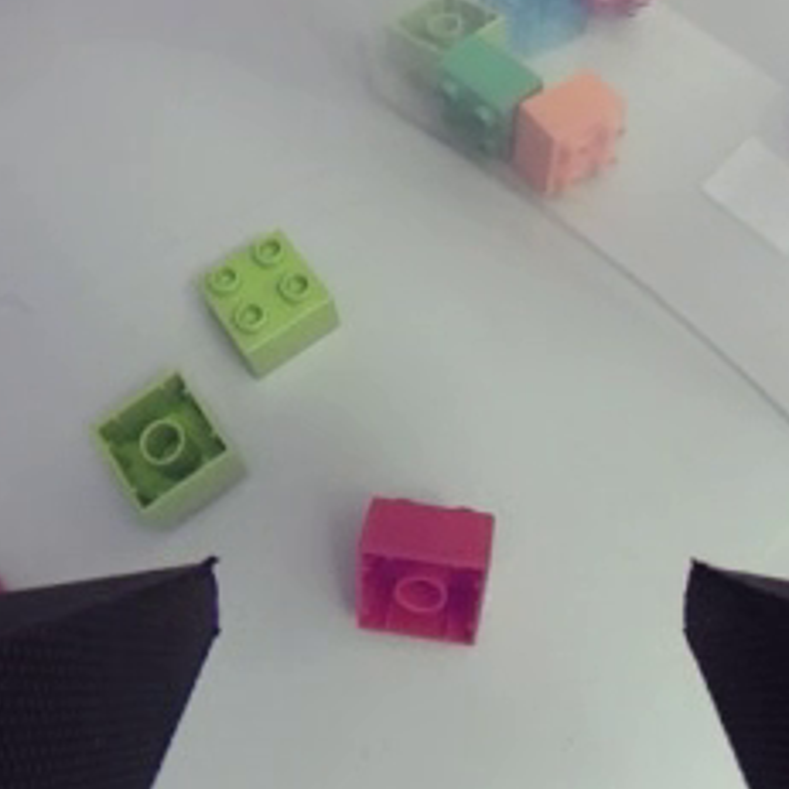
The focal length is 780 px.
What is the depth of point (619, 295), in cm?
25.0
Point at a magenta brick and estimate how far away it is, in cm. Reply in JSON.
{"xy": [428, 544], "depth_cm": 18.3}
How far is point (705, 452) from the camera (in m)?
0.229
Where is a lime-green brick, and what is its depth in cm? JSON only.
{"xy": [268, 298], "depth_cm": 22.5}
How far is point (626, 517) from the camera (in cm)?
22.0
